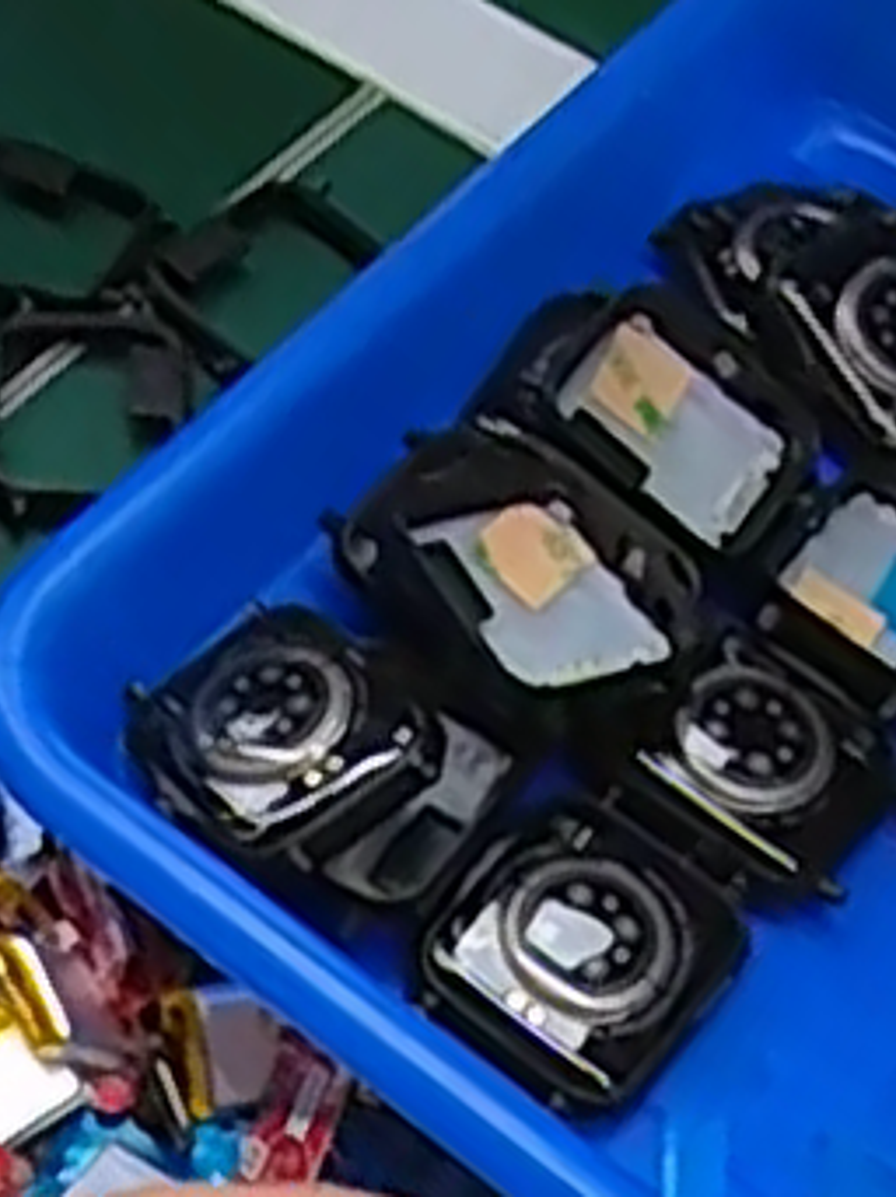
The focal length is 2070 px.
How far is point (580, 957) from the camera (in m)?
0.285
